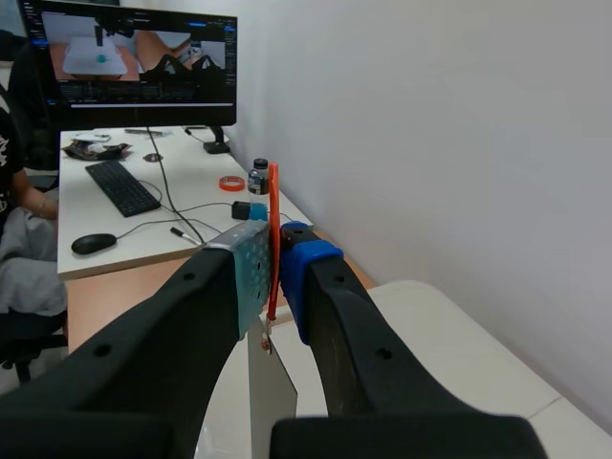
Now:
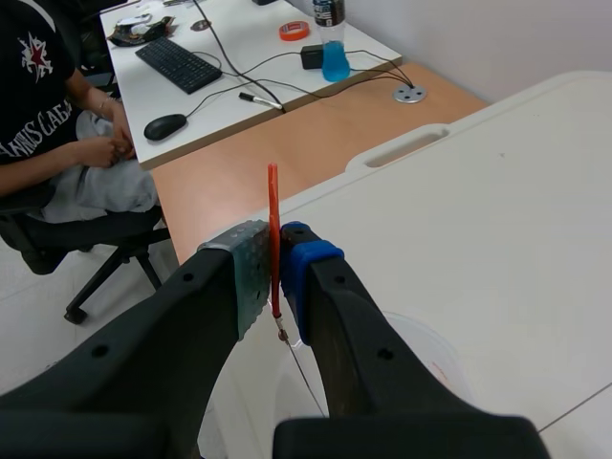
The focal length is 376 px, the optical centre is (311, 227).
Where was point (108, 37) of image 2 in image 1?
[63, 148]
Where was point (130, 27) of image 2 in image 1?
[87, 144]
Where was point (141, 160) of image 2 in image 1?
[60, 270]
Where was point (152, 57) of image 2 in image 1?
[100, 176]
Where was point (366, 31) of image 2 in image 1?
[290, 197]
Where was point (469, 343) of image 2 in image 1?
out of view
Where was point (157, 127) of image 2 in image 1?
[85, 243]
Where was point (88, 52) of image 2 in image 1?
[35, 145]
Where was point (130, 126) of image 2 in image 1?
[58, 235]
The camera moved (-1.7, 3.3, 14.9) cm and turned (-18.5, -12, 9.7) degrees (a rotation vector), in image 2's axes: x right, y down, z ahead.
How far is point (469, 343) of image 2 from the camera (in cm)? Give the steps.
Match in image 1: out of view, so can't triangulate
Estimated depth ≈ 26.9 cm
